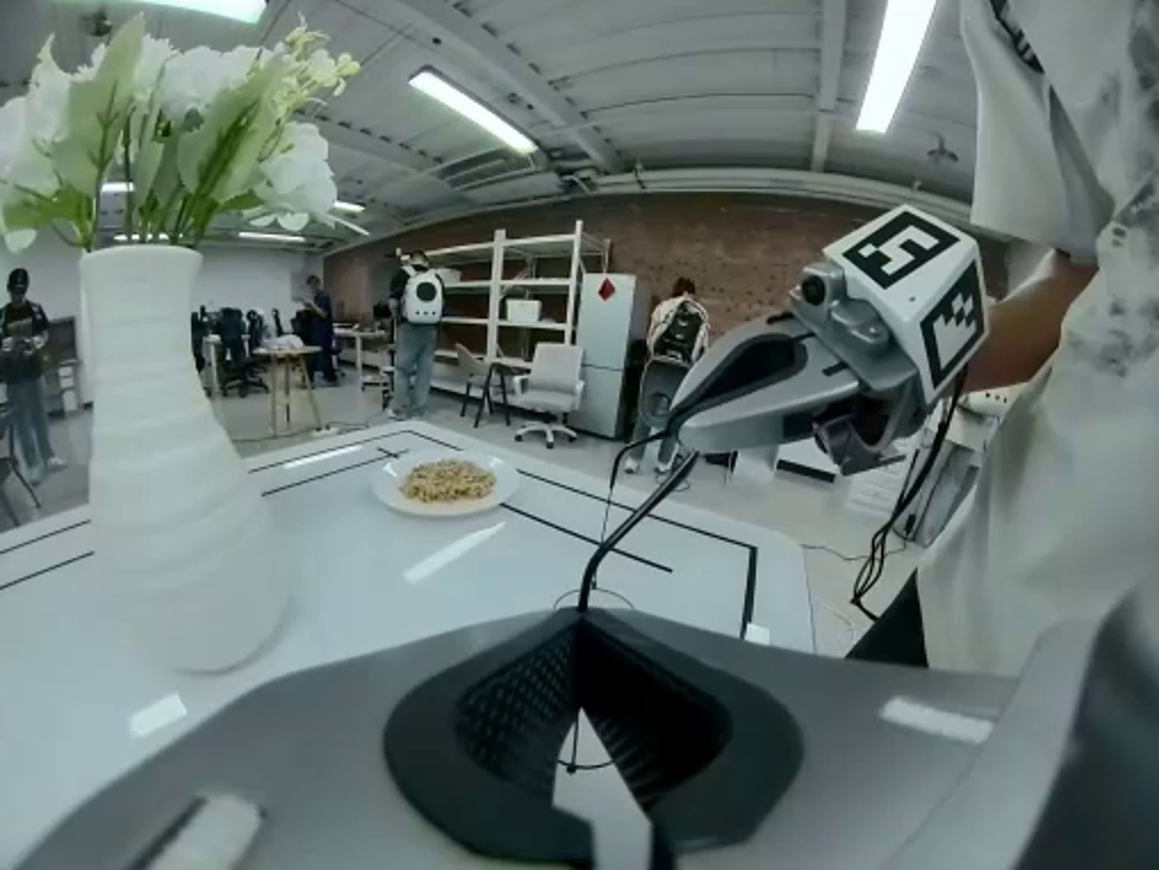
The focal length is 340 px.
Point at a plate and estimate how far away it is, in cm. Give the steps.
Pixel: (388, 483)
Endpoints: (376, 482), (518, 482)
Size in pixels = 518 - 376 = 142 px
Actual size ≈ 14.8 cm
Distance from the camera = focal length * actual size / size in pixels = 340 * 14.8 / 142 = 35.4 cm
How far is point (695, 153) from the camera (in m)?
2.677
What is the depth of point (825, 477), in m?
2.626
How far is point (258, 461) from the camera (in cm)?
34.1
